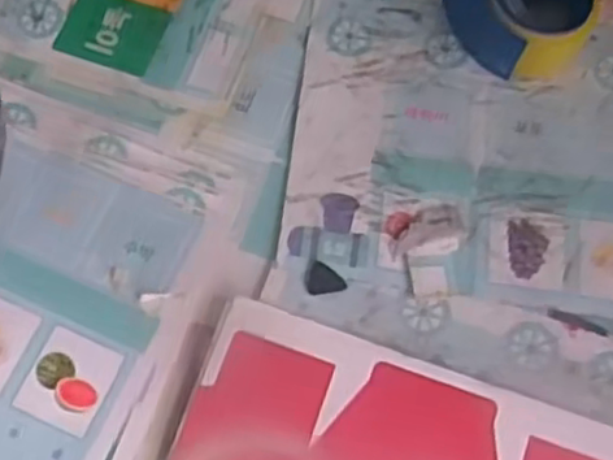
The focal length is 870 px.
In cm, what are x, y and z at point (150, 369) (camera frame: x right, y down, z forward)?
(-11.6, 10.3, 63.3)

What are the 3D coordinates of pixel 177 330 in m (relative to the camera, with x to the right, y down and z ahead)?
(-0.098, 0.076, 0.644)

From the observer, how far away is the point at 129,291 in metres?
0.652

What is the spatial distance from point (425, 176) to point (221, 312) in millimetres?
207

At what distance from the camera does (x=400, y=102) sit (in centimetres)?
75.6

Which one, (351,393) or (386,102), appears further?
(386,102)

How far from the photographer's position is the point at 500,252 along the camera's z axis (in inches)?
27.59

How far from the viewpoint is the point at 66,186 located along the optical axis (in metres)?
0.684

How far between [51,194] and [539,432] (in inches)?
16.19

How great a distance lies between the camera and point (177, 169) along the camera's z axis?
703mm

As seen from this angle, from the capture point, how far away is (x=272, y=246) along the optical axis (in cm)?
67.9

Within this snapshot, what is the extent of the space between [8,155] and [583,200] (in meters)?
0.470

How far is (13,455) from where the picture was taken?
0.604 m

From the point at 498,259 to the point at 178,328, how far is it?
258 millimetres

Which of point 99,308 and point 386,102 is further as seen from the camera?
point 386,102

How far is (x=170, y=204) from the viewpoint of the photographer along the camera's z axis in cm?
68.6

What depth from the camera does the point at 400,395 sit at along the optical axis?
63.4cm

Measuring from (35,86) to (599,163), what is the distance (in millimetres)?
480

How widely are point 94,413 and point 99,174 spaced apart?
7.57 inches

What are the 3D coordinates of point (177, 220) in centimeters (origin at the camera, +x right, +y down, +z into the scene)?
(-10.3, -0.7, 68.0)

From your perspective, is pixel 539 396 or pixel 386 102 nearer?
pixel 539 396
